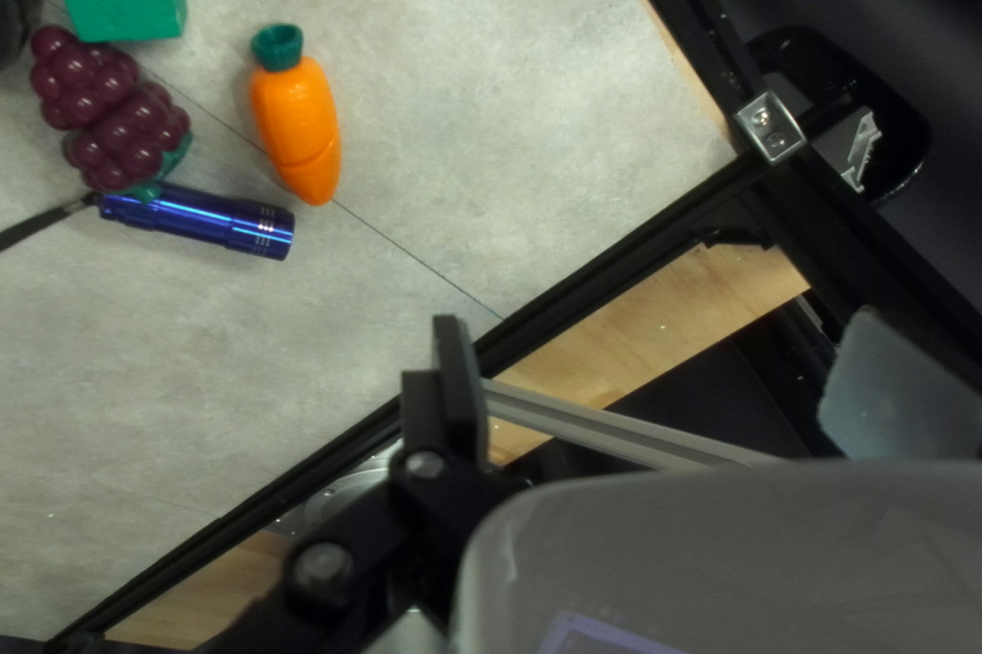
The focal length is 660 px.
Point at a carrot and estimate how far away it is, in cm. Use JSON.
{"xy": [294, 108], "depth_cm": 26.7}
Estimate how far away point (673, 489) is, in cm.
8.0
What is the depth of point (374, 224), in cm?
35.3
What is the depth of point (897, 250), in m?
0.288
